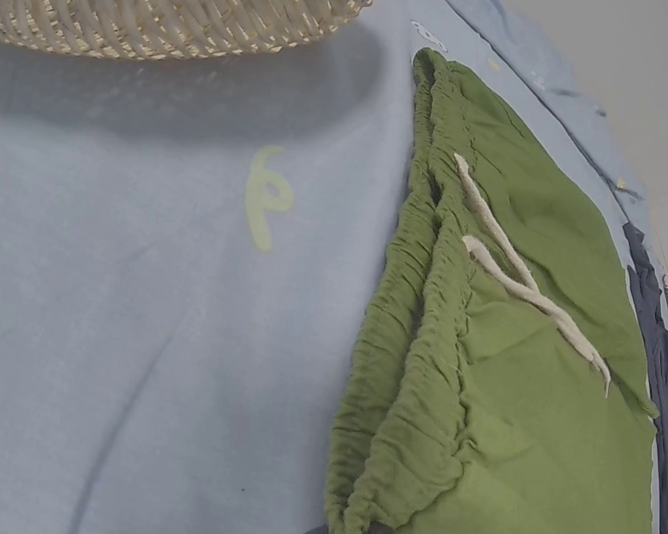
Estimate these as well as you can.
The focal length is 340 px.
Q1. Camera distance of point column 369, row 358? Reply in plain English.
A1. Somewhere near 11.0 centimetres.

Q2. Next, the distance between point column 211, row 407 and point column 259, row 483. Reply in plain English.
A2. Just about 2.9 centimetres.

Q3. the camera and point column 219, row 388 more than 20 centimetres apart? True or false?
A3. false

Q4. Tell me if point column 211, row 407 is beyond 5 centimetres from the camera. True or false?
A4. true

Q5. Is the distance from the camera to point column 292, row 332 smaller than the distance from the camera to point column 285, row 530? True or false?
A5. false

Q6. Find the depth of point column 259, row 483. Reply in plain English.
A6. Somewhere near 9.2 centimetres.

